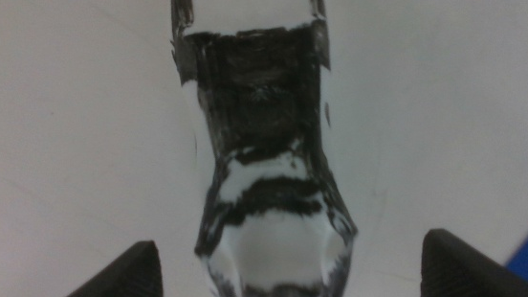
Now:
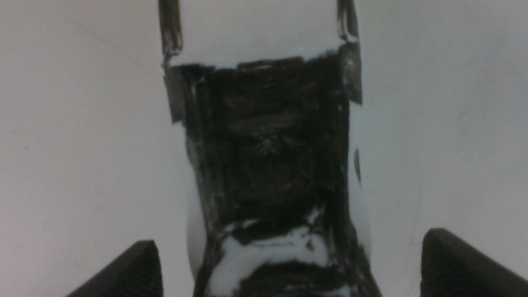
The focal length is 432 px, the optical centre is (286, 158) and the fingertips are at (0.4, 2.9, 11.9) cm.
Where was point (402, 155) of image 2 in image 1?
[364, 119]
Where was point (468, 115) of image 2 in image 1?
[415, 87]
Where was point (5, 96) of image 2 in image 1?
[35, 67]
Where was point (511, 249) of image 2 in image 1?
[454, 199]
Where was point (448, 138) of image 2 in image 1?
[400, 106]
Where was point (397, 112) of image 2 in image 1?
[359, 83]
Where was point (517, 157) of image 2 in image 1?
[455, 121]
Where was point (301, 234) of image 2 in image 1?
[287, 157]
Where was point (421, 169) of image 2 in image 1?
[379, 131]
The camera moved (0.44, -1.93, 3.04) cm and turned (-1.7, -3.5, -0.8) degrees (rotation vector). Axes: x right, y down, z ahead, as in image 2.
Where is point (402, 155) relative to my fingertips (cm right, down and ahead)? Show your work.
In image 1: (364, 119)
Lens distortion: small
Corrected for the turn = (364, 119) rotated by (1.7, 3.5, 0.8) degrees = (393, 107)
Disparity in y = 107 - 155 = -48 px
Pixels from centre = 107 - 158 = -51 px
Depth = (focal length · move down - pixels from centre · move ahead) / disparity = (432 · (-1.93) - (-51) · 3.04) / (-48) = (-833.76 - (-155.04)) / (-48) = -678.72 / (-48) = 14.1 cm
Right of the camera = (x - centre x) · depth / focal length = (402 - 286) · 14.1 / 432 = 3.8 cm
Down from the camera = (y - centre y) · depth / focal length = (155 - 158) · 14.1 / 432 = -0.1 cm
From the fingertips = (right, down, depth) - fingertips = (3.8, -0.1, 14.1) - (0.4, 2.9, 11.9) = (3.4, -3.0, 2.2) cm
Would closing now pinch that exact spot? no
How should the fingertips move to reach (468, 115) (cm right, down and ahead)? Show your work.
In image 1: (415, 87)
Lens distortion: small
Corrected for the turn = (415, 87) rotated by (1.7, 3.5, 0.8) degrees = (446, 74)
Disparity in y = 74 - 115 = -41 px
Pixels from centre = 74 - 158 = -84 px
Depth = (focal length · move down - pixels from centre · move ahead) / disparity = (432 · (-1.93) - (-84) · 3.04) / (-41) = (-833.76 - (-255.36)) / (-41) = -578.4 / (-41) = 14.1 cm
Right of the camera = (x - centre x) · depth / focal length = (468 - 286) · 14.1 / 432 = 5.9 cm
Down from the camera = (y - centre y) · depth / focal length = (115 - 158) · 14.1 / 432 = -1.4 cm
From the fingertips = (right, down, depth) - fingertips = (5.9, -1.4, 14.1) - (0.4, 2.9, 11.9) = (5.5, -4.3, 2.2) cm
Would closing now pinch that exact spot? no
